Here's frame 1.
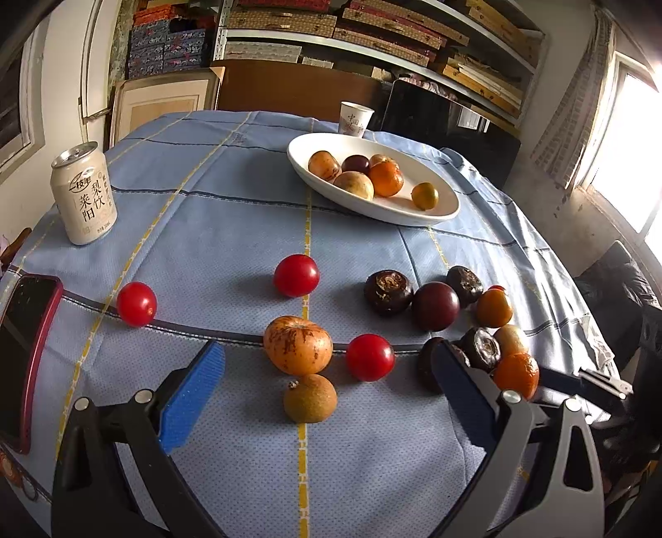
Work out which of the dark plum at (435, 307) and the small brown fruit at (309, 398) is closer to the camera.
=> the small brown fruit
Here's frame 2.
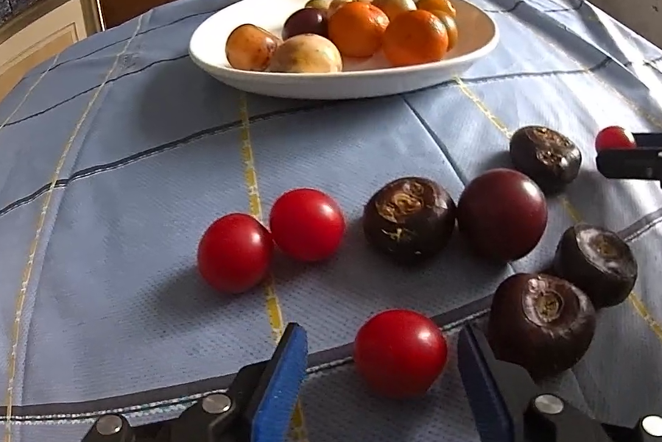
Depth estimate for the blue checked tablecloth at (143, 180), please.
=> 192 mm
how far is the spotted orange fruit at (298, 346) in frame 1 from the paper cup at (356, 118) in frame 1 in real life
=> 486 mm
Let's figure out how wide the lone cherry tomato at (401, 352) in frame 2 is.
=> 30 mm
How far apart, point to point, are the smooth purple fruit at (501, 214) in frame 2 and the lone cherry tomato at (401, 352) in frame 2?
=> 69 mm
